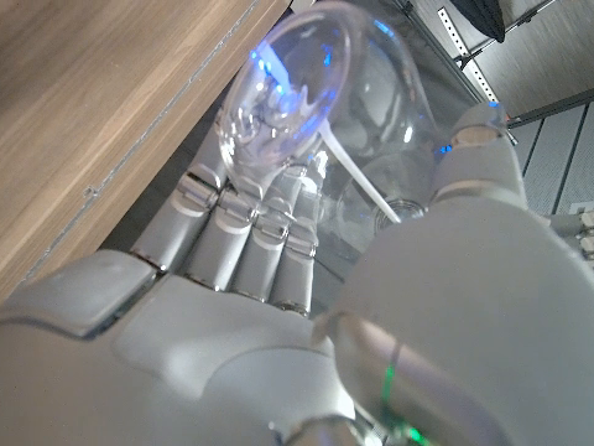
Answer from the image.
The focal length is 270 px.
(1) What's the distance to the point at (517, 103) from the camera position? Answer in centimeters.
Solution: Roughly 248.9 centimeters.
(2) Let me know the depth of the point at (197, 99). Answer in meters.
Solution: It's 0.481 meters away.
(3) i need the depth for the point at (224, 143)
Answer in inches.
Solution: It's roughly 4.2 inches from the lens.
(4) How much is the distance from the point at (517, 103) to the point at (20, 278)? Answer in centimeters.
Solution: I get 318.1 centimeters.
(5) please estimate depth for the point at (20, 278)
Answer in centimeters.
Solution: That's 26.3 centimeters.
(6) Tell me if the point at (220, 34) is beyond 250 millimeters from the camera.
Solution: yes
